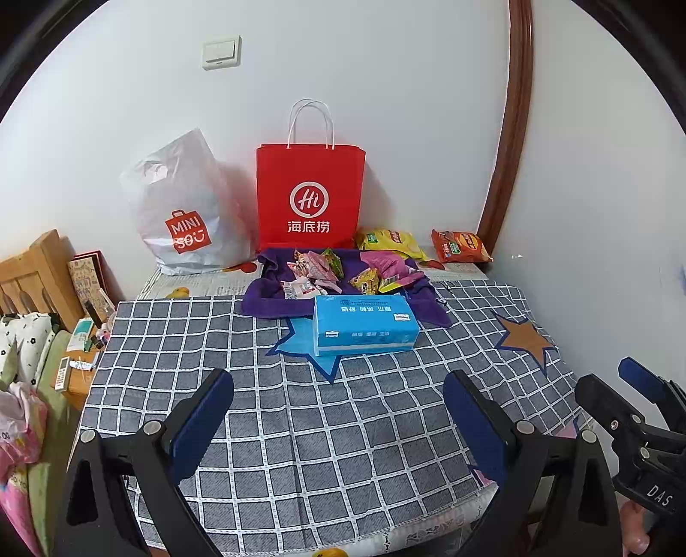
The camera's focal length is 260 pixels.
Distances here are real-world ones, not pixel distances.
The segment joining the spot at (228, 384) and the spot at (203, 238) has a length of 503 mm.
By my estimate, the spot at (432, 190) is 681 mm from the camera.
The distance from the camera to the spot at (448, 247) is 703 mm.
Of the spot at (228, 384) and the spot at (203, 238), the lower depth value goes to the spot at (228, 384).
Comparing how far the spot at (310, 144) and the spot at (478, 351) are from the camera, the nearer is the spot at (478, 351).
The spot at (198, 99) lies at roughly 418 mm from the camera.
